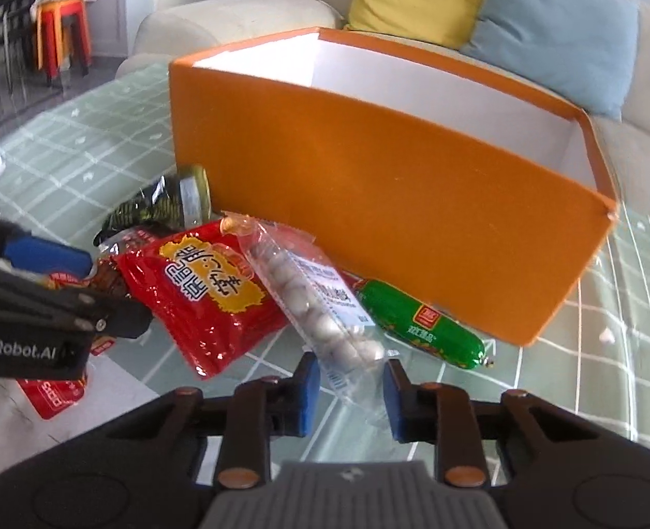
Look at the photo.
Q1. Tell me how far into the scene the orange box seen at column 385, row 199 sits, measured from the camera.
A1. approximately 8.4in

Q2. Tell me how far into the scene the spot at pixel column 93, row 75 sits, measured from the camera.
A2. approximately 75.0in

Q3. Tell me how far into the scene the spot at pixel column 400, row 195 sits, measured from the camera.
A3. approximately 8.2in

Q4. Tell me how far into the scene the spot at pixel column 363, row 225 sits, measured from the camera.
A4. approximately 9.2in

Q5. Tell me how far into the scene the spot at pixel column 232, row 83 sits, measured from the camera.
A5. approximately 8.6in

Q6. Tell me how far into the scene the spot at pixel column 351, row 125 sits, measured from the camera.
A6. approximately 7.8in

